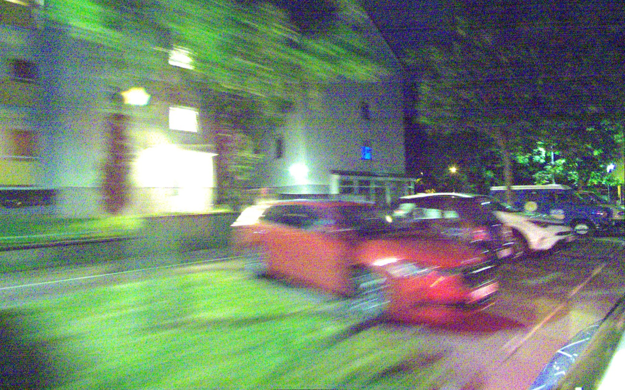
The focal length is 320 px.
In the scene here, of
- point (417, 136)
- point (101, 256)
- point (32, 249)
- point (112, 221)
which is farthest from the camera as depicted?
point (417, 136)

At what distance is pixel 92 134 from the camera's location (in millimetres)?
11904

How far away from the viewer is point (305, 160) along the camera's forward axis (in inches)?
736

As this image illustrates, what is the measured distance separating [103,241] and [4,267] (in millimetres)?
1854

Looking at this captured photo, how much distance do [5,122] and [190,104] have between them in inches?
521

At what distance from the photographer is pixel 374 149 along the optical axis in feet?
75.7

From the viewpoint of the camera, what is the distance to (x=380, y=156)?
2332cm

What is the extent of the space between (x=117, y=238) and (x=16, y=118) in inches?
334

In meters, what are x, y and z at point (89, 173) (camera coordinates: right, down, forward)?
(-8.03, -0.65, 11.85)

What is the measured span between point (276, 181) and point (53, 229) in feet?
44.0

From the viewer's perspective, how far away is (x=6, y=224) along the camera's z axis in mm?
8398

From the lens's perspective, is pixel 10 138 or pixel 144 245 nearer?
pixel 144 245

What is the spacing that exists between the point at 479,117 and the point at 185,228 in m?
9.78

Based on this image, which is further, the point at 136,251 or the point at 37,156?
the point at 37,156

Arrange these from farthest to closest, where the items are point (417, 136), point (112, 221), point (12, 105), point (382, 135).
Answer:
point (417, 136) → point (382, 135) → point (12, 105) → point (112, 221)

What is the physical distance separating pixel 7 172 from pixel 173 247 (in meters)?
7.30

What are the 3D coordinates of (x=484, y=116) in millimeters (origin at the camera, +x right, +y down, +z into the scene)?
(5287, -2169, 9689)

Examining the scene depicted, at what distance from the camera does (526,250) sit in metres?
7.33

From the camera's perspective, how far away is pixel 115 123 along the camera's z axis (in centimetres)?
1117

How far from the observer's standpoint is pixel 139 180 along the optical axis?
42.5ft

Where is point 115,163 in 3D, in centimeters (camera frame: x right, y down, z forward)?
(-655, -91, 1099)

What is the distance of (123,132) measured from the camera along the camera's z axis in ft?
36.9

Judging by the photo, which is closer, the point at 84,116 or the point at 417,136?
the point at 84,116
